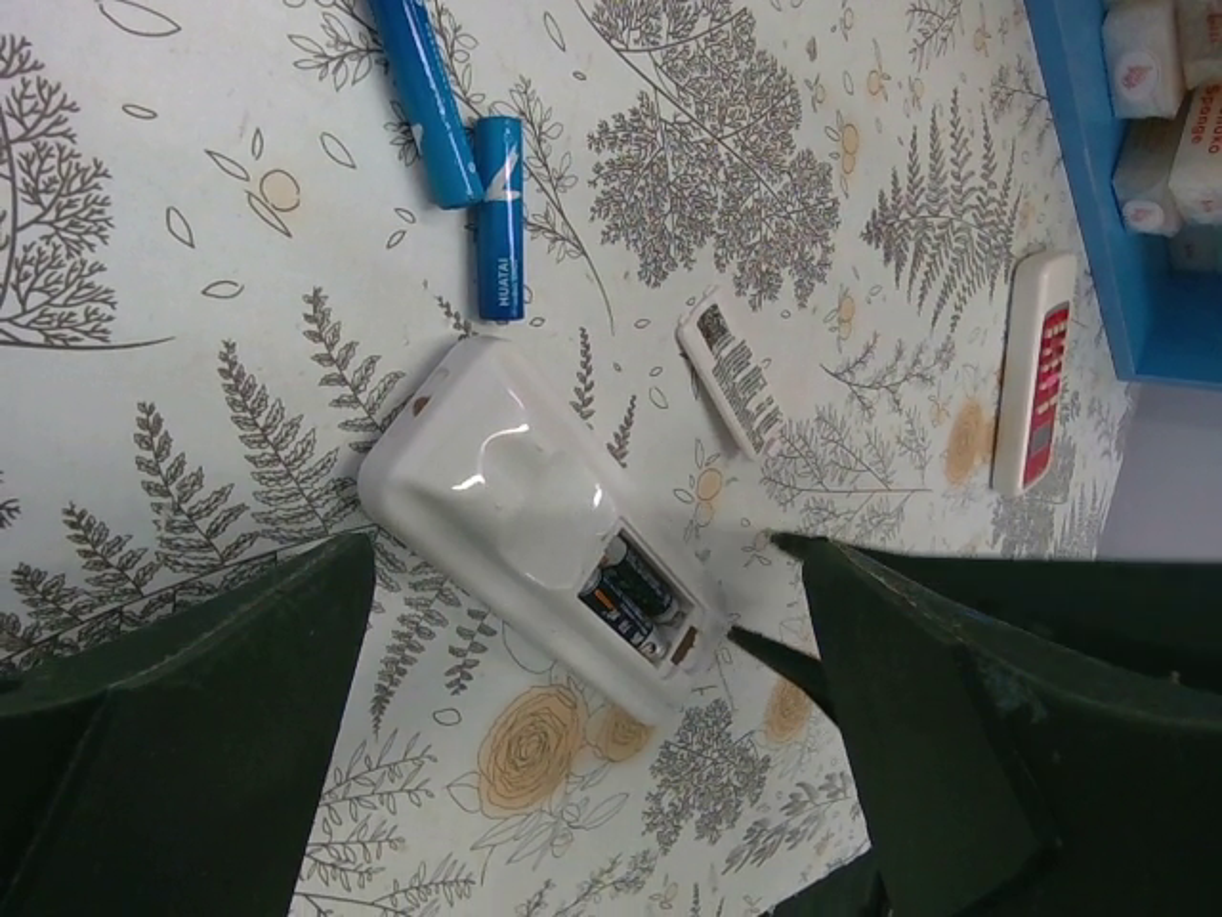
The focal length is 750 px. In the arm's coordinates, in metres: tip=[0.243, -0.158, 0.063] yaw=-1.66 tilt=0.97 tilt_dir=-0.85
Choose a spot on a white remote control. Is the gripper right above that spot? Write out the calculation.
White remote control: pixel (501, 474)
Going straight down, the gripper lands at: (513, 528)
Offset right in the image ≈ -0.003 m
Offset up in the image ≈ 0.013 m
Image right, in the arm's axes = (cos(yaw), sin(yaw)) = (cos(-1.66), sin(-1.66)) = (-0.089, -0.996)
Image up, in the arm's axes = (-sin(yaw), cos(yaw)) = (0.996, -0.089)
Move = offset right × image right + offset up × image up = -0.003 × (-0.089, -0.996) + 0.013 × (0.996, -0.089) = (0.013, 0.002) m
Goal = tip + move = (0.243, -0.158) + (0.013, 0.002) = (0.256, -0.156) m
Length of the move = √(0.013² + 0.002²) = 0.013 m
Lined up (within 0.02 m)? 0.013 < 0.02, so yes
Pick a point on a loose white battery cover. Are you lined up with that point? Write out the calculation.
Loose white battery cover: pixel (730, 377)
Going straight down, the gripper lands at: (513, 528)
Offset right in the image ≈ 0.096 m
Offset up in the image ≈ 0.025 m
Image right, in the arm's axes = (cos(yaw), sin(yaw)) = (cos(-1.66), sin(-1.66)) = (-0.089, -0.996)
Image up, in the arm's axes = (-sin(yaw), cos(yaw)) = (0.996, -0.089)
Move = offset right × image right + offset up × image up = 0.096 × (-0.089, -0.996) + 0.025 × (0.996, -0.089) = (0.016, -0.098) m
Goal = tip + move = (0.243, -0.158) + (0.016, -0.098) = (0.259, -0.256) m
Length of the move = √(0.016² + (-0.098)²) = 0.099 m
Lined up (within 0.02 m)? 0.099 ≥ 0.02, so no
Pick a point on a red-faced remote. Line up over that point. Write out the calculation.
Red-faced remote: pixel (1039, 375)
Going straight down, the gripper lands at: (513, 528)
Offset right in the image ≈ 0.350 m
Offset up in the image ≈ 0.007 m
Image right, in the arm's axes = (cos(yaw), sin(yaw)) = (cos(-1.66), sin(-1.66)) = (-0.089, -0.996)
Image up, in the arm's axes = (-sin(yaw), cos(yaw)) = (0.996, -0.089)
Move = offset right × image right + offset up × image up = 0.350 × (-0.089, -0.996) + 0.007 × (0.996, -0.089) = (-0.024, -0.349) m
Goal = tip + move = (0.243, -0.158) + (-0.024, -0.349) = (0.219, -0.507) m
Length of the move = √((-0.024)² + (-0.349)²) = 0.350 m
Lined up before moving (within 0.02 m)? 0.350 ≥ 0.02, so no
